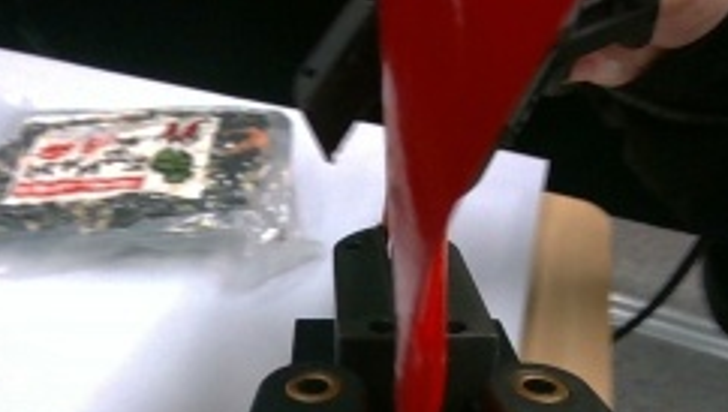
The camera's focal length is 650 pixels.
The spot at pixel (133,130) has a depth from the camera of 42.4 cm.
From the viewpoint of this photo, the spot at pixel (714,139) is 29.9 cm away.
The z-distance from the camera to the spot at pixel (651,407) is 111.5 cm.
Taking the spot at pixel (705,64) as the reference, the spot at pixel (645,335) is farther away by 98.5 cm.
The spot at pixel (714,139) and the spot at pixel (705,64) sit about 4.5 cm from each other.
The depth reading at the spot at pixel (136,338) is 31.7 cm.
